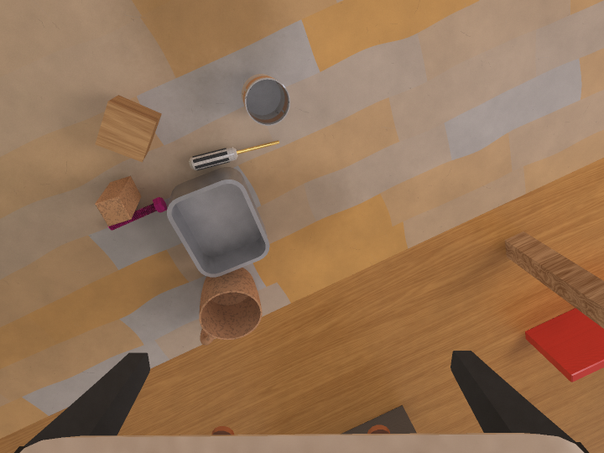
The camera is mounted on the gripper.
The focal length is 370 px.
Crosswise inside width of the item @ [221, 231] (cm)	7.9 cm
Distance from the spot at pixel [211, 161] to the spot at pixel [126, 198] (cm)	9.5 cm
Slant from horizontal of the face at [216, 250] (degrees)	0°
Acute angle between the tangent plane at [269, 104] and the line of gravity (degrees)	90°
